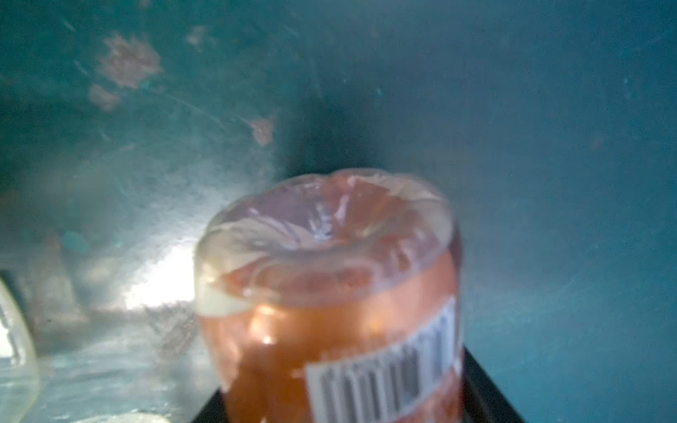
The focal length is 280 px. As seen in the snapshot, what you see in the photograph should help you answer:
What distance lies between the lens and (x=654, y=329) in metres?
0.12

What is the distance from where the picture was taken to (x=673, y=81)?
90 millimetres

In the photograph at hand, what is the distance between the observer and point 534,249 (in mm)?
108

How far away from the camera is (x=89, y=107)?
0.08m

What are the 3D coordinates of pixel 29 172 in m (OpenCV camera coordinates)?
(-0.097, -0.012, 0.089)

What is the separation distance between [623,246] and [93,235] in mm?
197

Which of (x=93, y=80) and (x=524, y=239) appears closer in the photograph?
(x=93, y=80)

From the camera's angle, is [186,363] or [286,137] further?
[186,363]

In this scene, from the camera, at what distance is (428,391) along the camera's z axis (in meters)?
0.06

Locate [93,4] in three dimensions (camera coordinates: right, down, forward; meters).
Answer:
(-0.068, -0.054, 0.075)

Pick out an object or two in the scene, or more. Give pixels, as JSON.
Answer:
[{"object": "small brown-labelled bottle", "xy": [334, 308]}]

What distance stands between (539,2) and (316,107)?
7.5cm

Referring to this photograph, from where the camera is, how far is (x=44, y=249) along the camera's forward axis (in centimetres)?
9.7

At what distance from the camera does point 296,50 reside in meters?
0.08

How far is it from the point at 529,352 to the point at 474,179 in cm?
8.1

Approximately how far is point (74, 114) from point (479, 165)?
13.0 cm

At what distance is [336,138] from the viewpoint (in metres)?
0.09

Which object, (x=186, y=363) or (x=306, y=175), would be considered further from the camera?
(x=186, y=363)
